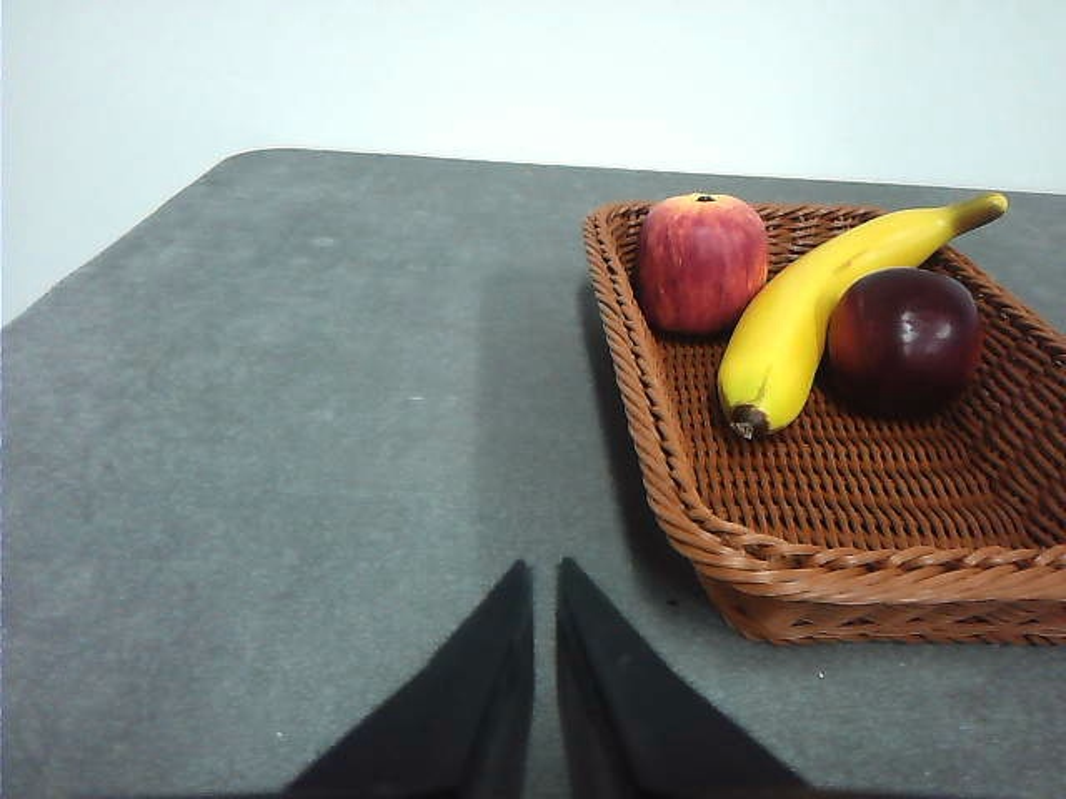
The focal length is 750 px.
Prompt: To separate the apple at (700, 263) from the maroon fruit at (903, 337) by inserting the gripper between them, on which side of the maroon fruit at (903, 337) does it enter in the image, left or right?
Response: left

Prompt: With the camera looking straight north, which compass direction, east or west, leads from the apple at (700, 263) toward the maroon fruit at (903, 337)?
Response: east

